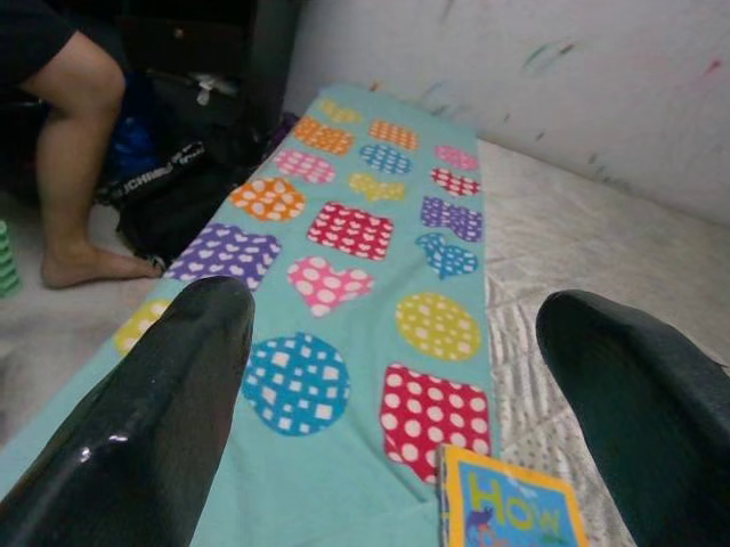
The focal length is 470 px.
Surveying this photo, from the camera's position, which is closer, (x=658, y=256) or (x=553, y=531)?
(x=553, y=531)

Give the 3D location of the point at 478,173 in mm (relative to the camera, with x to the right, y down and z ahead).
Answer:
(274, -252, 1187)

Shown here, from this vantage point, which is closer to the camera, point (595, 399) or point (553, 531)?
point (595, 399)

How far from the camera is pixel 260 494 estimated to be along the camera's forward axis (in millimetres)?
412

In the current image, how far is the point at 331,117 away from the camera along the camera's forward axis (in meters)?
1.149

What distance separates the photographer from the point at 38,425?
39.9 cm

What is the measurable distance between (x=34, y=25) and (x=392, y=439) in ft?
2.850

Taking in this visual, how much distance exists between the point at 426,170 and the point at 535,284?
395 millimetres

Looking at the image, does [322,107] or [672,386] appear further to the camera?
[322,107]

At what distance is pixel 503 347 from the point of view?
2.277 feet

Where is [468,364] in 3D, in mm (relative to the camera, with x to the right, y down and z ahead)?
(132, 125, 635)

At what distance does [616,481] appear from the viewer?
7.6cm

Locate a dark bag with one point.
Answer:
(171, 194)

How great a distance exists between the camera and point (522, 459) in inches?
21.48

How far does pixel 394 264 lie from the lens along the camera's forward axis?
758mm

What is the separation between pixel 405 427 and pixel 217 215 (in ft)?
1.379

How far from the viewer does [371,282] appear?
27.72 inches

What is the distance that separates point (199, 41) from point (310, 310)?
0.784 metres
